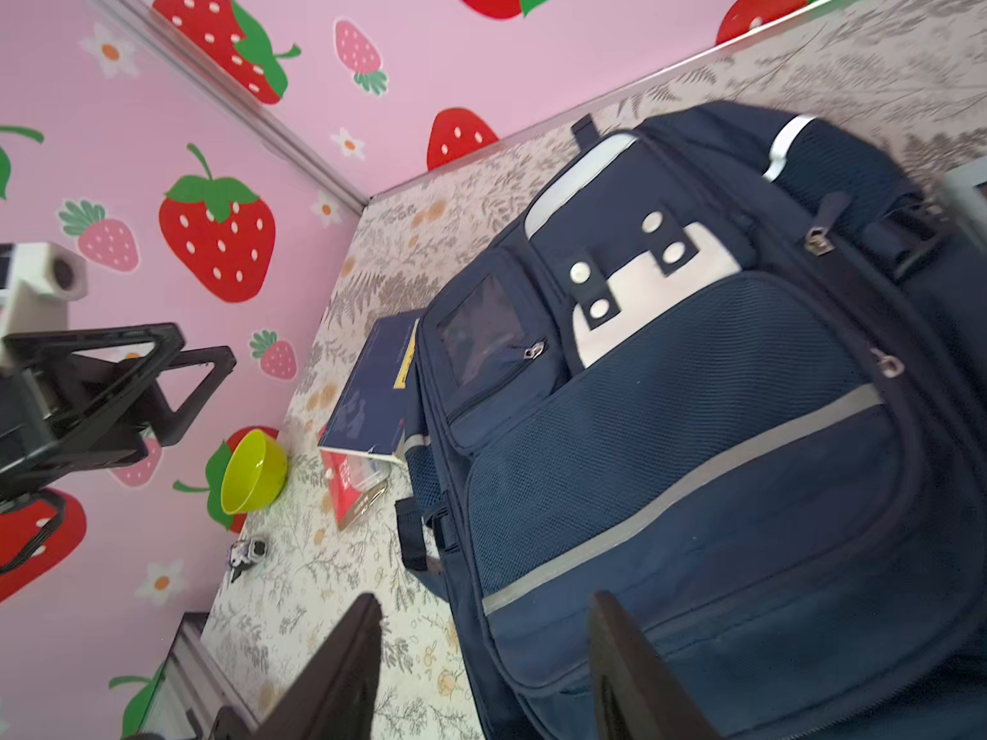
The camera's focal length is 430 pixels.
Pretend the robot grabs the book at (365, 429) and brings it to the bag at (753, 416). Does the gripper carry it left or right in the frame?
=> right
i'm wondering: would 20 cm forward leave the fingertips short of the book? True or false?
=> true
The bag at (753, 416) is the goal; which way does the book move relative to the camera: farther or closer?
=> closer
